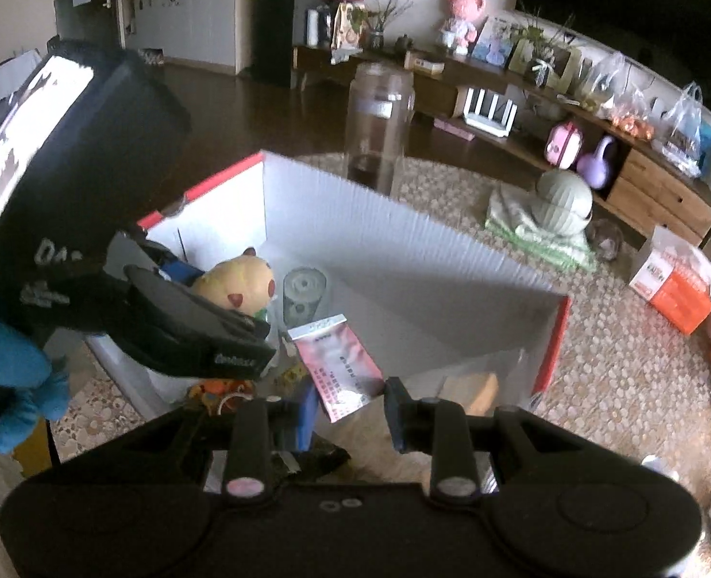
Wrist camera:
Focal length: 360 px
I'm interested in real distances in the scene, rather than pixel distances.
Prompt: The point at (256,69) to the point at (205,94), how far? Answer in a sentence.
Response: The point at (256,69) and the point at (205,94) sit about 449 mm from each other.

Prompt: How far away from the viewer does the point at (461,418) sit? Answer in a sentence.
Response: In this image, the depth of the point at (461,418) is roughly 83 mm.

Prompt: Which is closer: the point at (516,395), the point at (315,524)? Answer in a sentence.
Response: Out of the point at (516,395) and the point at (315,524), closest to the camera is the point at (315,524).

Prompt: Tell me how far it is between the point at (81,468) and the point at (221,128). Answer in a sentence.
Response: The vector from the point at (81,468) to the point at (221,128) has a length of 2062 mm.

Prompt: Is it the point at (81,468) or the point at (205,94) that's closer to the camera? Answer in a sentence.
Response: Depth-wise, of the point at (81,468) and the point at (205,94), the nearer is the point at (81,468).

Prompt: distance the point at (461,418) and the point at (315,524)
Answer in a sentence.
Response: The distance of the point at (461,418) from the point at (315,524) is about 48 mm.

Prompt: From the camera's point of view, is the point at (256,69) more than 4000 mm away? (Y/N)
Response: N

